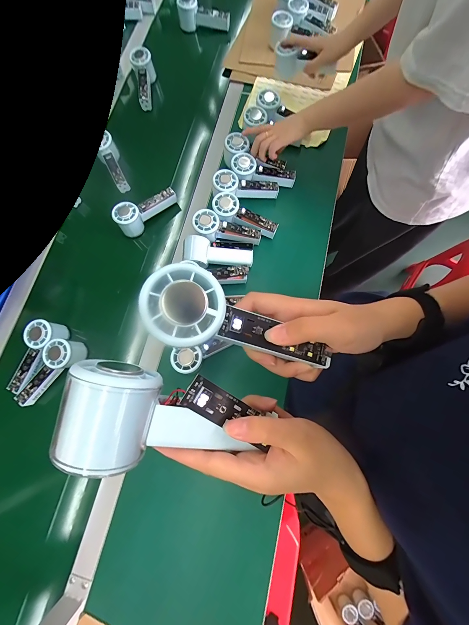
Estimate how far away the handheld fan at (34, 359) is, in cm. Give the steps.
Edge pixels: (64, 325), (6, 389)
True span ~ 17.2 cm
Apparent span = sqrt((64 - 6)**2 + (389 - 325)**2) = 86 px
Focal length ~ 260 px
Depth = focal length * true span / apparent span = 260 * 17.2 / 86 = 52.0 cm
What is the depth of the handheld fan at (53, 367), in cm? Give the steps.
Edge pixels: (16, 401), (83, 342)
True span ~ 17.4 cm
Apparent span = sqrt((83 - 16)**2 + (401 - 342)**2) = 89 px
Depth = focal length * true span / apparent span = 260 * 17.4 / 89 = 50.8 cm
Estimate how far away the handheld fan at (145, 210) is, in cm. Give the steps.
Edge pixels: (120, 228), (171, 188)
True span ~ 15.0 cm
Apparent span = sqrt((171 - 120)**2 + (228 - 188)**2) = 65 px
Depth = focal length * true span / apparent span = 260 * 15.0 / 65 = 60.0 cm
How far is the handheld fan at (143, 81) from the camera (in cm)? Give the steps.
Edge pixels: (137, 47), (151, 111)
True span ~ 17.4 cm
Apparent span = sqrt((151 - 137)**2 + (111 - 47)**2) = 66 px
Depth = focal length * true span / apparent span = 260 * 17.4 / 66 = 68.5 cm
